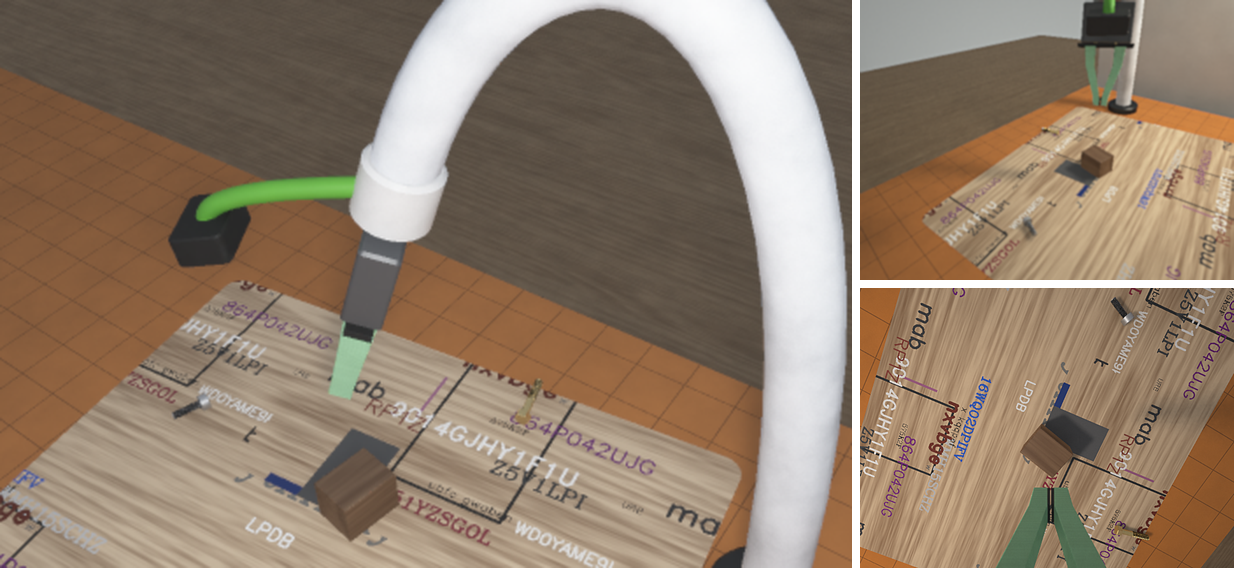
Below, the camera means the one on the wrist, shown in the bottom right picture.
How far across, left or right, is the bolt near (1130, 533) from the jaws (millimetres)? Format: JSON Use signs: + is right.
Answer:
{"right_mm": 120}
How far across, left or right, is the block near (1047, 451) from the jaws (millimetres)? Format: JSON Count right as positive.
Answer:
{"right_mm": -4}
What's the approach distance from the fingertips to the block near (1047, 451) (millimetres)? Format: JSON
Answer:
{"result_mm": 101}
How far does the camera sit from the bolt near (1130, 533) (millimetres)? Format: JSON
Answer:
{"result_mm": 292}
